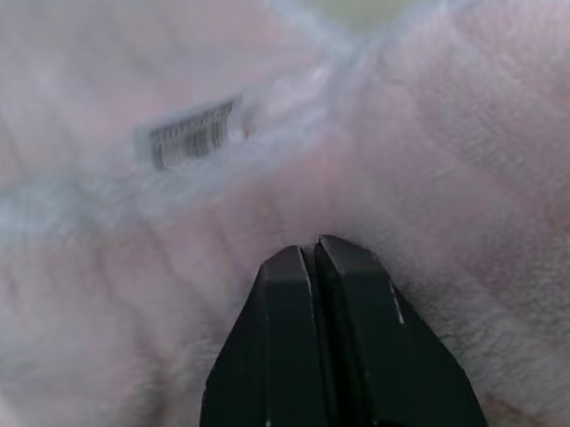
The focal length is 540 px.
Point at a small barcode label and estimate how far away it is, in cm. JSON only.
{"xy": [192, 137], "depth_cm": 11.2}
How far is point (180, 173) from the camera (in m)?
0.106
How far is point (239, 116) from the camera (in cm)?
11.3
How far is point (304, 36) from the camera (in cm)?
12.2
